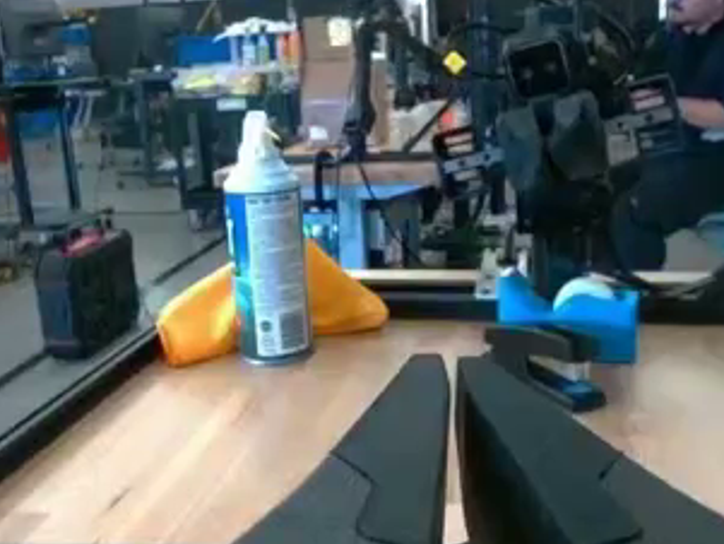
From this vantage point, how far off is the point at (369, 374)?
Its depth is about 66.6 cm.
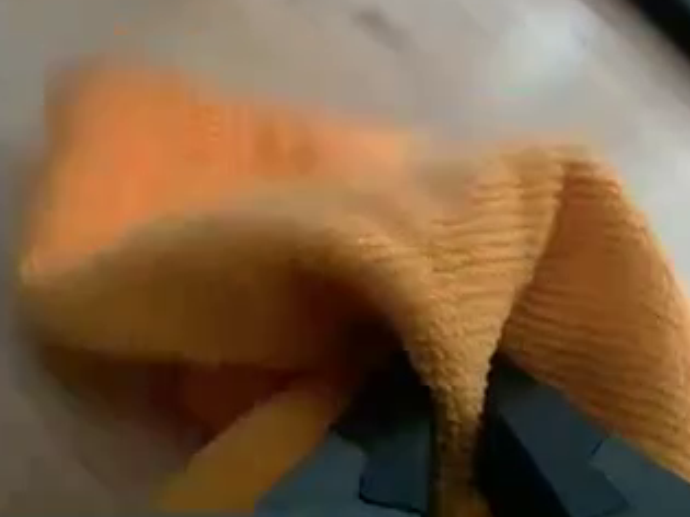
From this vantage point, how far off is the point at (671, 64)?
Its depth is about 39.3 cm.
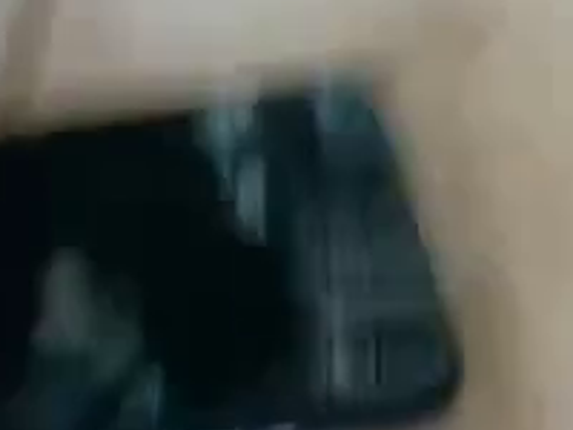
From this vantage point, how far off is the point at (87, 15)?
Its depth is about 20.5 cm.
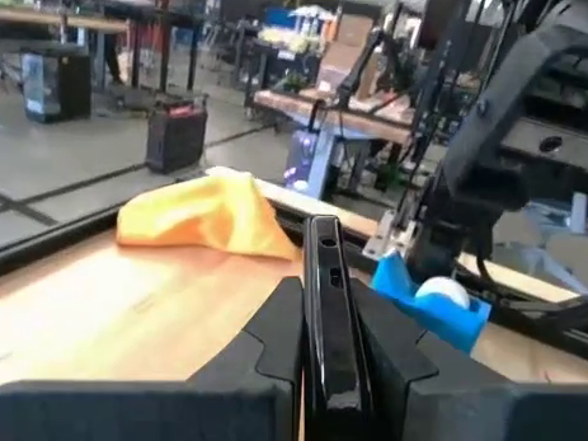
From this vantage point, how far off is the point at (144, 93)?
Its depth is about 441.7 cm.
